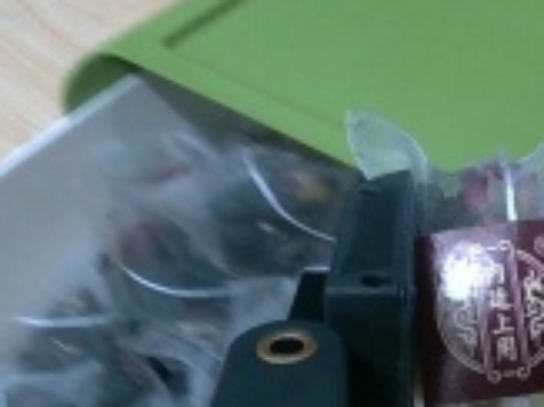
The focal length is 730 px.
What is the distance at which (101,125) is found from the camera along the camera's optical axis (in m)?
0.226

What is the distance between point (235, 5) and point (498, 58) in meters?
0.086

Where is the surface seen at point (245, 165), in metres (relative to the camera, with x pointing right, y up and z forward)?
(-0.006, 0.010, 0.196)

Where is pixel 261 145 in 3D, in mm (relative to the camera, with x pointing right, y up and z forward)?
(-2, 16, 204)

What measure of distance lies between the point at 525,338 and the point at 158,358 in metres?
0.147

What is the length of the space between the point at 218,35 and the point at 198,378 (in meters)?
0.101

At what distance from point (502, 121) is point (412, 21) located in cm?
5.5

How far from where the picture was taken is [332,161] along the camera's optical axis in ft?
0.587

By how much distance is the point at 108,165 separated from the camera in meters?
0.228

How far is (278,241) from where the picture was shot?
19.9 centimetres

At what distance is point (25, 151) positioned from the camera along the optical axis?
215mm

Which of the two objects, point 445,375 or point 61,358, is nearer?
point 445,375

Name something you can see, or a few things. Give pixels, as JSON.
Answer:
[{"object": "clear sachet", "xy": [498, 311]}]

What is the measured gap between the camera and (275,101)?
193mm

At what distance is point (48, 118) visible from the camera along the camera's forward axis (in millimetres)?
420

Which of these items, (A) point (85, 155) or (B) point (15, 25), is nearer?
(A) point (85, 155)

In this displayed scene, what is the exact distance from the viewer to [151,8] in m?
0.489

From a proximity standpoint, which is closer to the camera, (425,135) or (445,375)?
(445,375)
